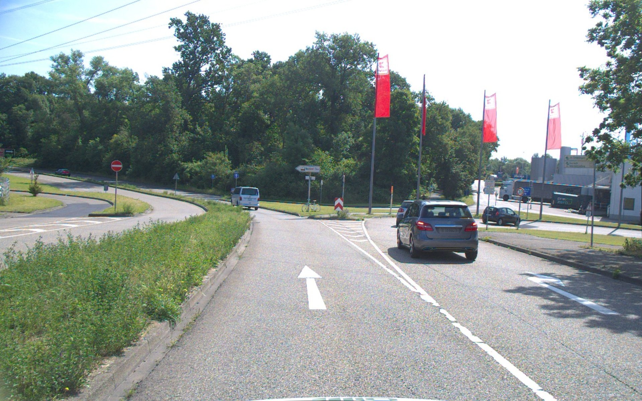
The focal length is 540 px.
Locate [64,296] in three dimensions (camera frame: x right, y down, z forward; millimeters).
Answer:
(-2279, 826, 4700)

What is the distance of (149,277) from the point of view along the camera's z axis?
670cm

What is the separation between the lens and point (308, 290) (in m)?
9.10

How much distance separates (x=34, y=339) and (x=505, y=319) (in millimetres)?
5467

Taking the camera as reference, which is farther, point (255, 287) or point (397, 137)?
point (397, 137)

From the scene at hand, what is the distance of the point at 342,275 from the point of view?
1091 centimetres

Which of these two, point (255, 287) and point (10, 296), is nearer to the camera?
point (10, 296)

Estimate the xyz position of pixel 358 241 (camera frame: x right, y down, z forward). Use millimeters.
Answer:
(1198, 1539, 19896)

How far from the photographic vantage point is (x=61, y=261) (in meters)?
6.82

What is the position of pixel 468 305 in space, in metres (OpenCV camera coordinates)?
(2.09, 1.53, 7.96)

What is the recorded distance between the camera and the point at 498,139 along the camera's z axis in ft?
168

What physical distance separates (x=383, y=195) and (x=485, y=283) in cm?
6447

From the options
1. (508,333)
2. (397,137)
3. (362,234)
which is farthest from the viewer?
(397,137)

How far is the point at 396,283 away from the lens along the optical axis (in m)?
10.1

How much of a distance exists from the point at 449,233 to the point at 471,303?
548 cm

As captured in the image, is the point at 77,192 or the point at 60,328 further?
the point at 77,192

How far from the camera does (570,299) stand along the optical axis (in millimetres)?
8688

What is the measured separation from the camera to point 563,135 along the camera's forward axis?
177ft

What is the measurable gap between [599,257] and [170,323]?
12841 millimetres

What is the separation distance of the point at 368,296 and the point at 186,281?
3.07m

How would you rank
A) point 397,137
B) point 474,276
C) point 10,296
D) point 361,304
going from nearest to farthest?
1. point 10,296
2. point 361,304
3. point 474,276
4. point 397,137

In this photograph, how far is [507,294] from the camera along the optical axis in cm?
903

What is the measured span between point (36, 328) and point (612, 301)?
8085mm
